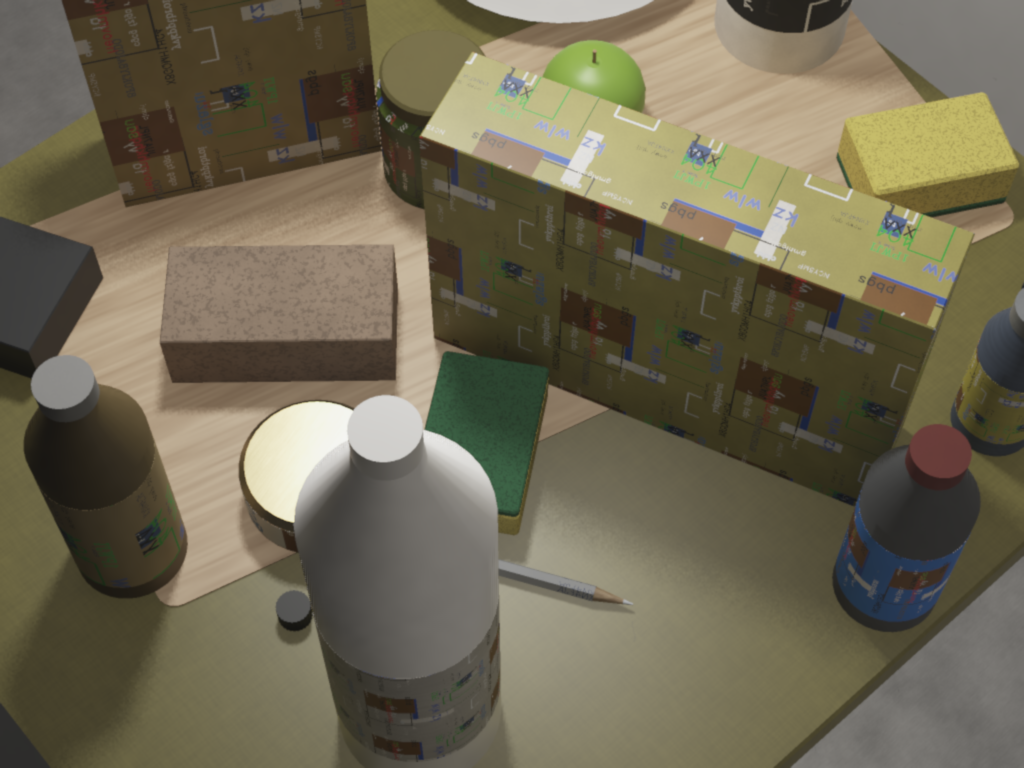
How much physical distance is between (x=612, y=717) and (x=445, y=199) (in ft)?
0.958

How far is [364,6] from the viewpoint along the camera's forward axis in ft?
3.493

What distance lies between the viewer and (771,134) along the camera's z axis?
3.904ft

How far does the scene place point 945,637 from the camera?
180.0 cm

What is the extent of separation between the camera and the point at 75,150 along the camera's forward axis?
118.6 centimetres

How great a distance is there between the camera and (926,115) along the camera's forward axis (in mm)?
1147

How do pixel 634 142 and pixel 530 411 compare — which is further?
pixel 530 411

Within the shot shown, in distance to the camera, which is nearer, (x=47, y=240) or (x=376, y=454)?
(x=376, y=454)

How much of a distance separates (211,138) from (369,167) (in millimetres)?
106

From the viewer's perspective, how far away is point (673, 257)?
930mm

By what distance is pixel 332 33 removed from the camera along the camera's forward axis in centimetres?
107.7

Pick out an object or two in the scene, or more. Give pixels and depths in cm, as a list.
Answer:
- bottle (103, 481): 91.4 cm

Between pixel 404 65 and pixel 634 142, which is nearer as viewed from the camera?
pixel 634 142

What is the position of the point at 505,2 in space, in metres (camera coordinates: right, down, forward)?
(-0.004, -0.254, 1.224)

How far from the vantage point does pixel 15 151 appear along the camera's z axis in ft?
6.897

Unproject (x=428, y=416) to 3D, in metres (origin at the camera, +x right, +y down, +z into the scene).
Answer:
(-0.048, 0.019, 1.050)

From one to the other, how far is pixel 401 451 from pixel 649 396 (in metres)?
0.355

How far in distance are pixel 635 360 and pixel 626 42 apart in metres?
0.294
